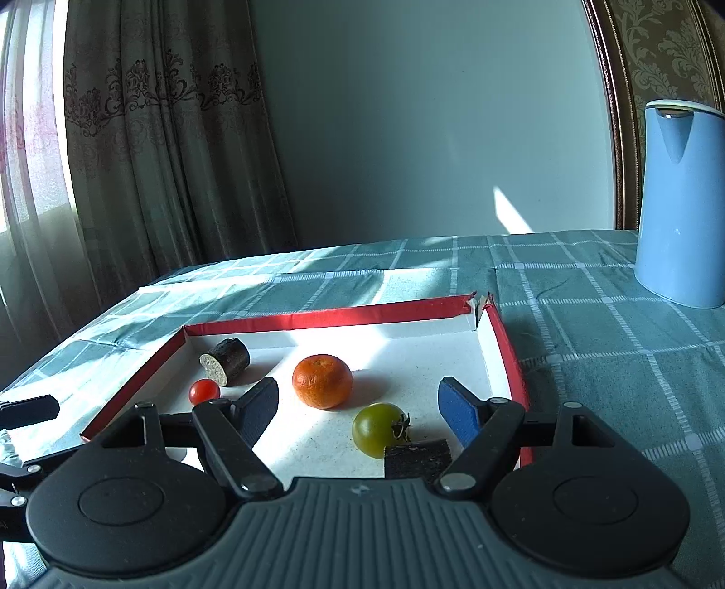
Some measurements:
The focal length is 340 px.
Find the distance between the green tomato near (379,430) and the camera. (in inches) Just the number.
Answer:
7
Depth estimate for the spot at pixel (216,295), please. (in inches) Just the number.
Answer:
21
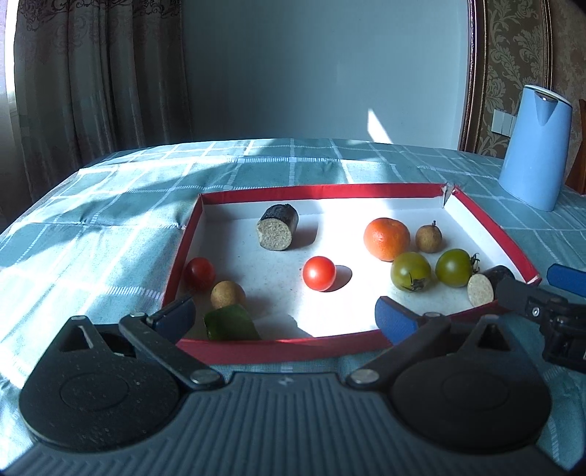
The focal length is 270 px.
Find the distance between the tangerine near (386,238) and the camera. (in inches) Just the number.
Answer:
9
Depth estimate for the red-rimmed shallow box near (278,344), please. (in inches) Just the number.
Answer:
5
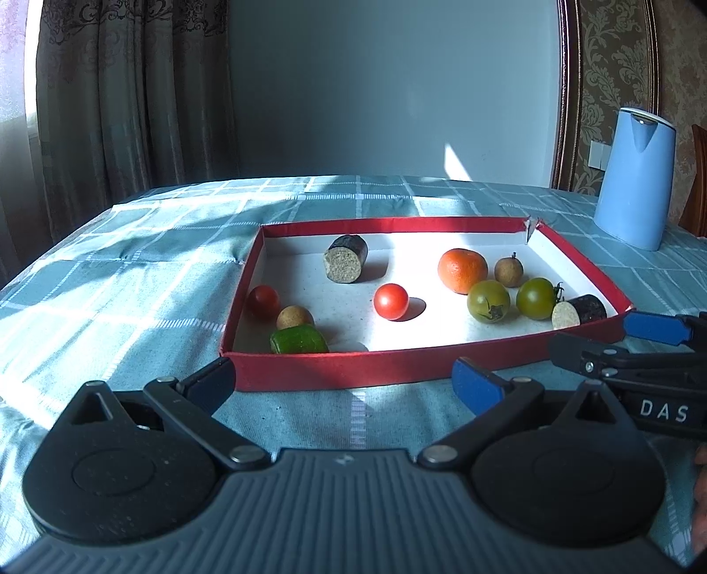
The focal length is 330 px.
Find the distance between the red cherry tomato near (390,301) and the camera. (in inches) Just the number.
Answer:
9
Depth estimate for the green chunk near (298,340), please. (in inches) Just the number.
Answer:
7
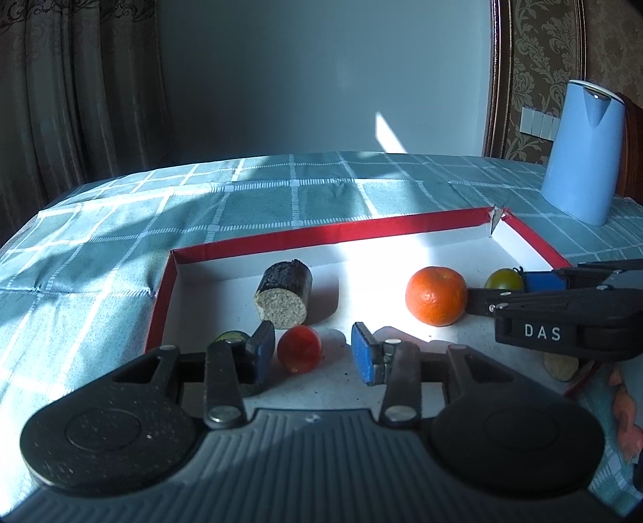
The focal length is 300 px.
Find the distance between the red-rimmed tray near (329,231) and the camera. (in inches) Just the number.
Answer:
9
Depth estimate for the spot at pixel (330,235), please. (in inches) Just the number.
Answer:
10
